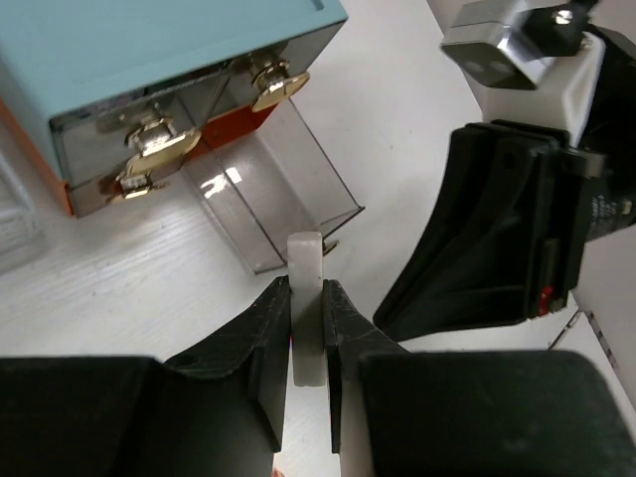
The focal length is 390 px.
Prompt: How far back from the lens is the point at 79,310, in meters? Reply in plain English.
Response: The distance from the camera to the point at 79,310 is 0.253 meters.

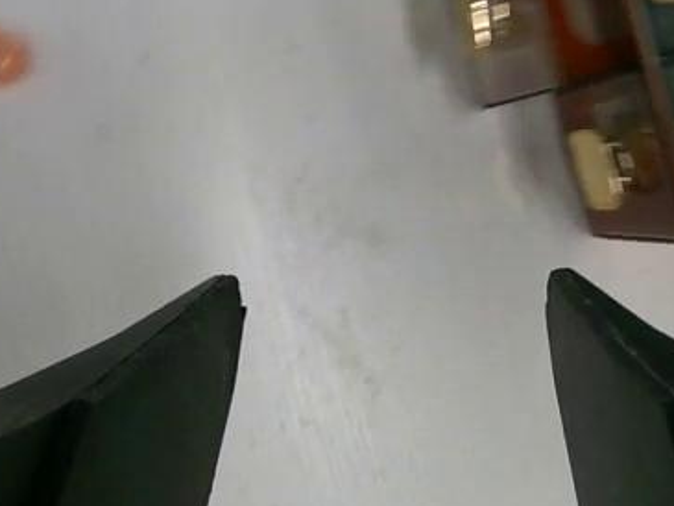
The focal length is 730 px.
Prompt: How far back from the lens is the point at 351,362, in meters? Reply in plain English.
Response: The distance from the camera to the point at 351,362 is 0.336 meters.

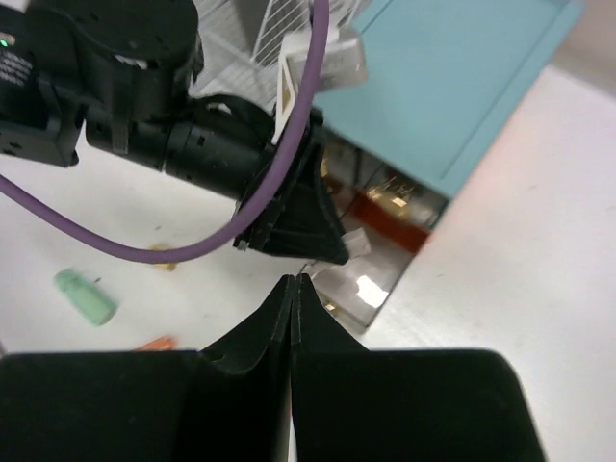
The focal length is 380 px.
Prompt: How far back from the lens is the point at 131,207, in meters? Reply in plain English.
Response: The distance from the camera to the point at 131,207 is 0.463 meters.

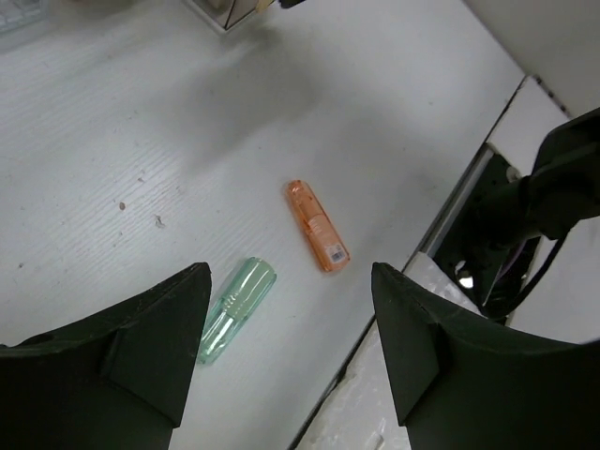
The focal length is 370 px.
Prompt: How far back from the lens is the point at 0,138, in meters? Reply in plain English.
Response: The distance from the camera to the point at 0,138 is 0.244 meters.

